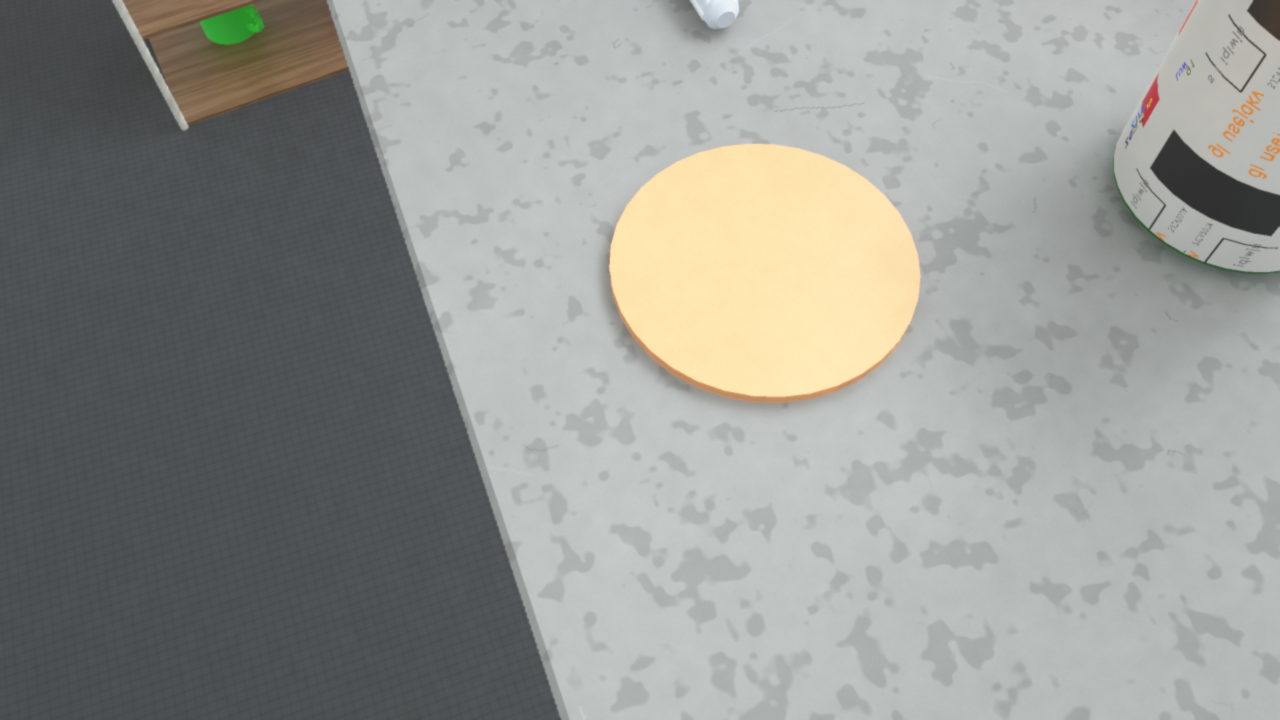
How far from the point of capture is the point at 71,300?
1425 mm

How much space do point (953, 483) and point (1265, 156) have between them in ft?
0.413

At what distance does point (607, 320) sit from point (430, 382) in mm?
1059

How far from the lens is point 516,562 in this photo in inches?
11.54

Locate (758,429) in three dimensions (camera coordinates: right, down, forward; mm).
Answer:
(35, 20, 313)

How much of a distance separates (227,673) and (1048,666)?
3.572 feet

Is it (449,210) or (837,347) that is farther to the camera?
(449,210)

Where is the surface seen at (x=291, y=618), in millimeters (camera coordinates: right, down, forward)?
(-394, 292, 1204)

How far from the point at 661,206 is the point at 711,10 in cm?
8.7

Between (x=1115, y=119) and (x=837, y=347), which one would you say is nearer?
(x=837, y=347)

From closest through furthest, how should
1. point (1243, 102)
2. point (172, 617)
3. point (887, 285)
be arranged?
point (1243, 102) < point (887, 285) < point (172, 617)

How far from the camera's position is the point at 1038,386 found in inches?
12.62

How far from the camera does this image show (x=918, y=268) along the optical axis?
0.338 m

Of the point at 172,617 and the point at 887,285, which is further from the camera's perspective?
the point at 172,617

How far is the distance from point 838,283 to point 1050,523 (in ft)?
0.311

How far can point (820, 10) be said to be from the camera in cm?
40.4

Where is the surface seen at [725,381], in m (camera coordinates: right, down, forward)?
(0.025, 0.006, 0.317)

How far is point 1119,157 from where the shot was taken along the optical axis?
353 mm

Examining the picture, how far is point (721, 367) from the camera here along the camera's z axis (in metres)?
0.319

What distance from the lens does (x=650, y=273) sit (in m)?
0.337

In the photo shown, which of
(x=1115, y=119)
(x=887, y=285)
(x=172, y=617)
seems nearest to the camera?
(x=887, y=285)

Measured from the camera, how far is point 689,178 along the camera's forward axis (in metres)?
0.357

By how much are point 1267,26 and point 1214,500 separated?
0.129 m
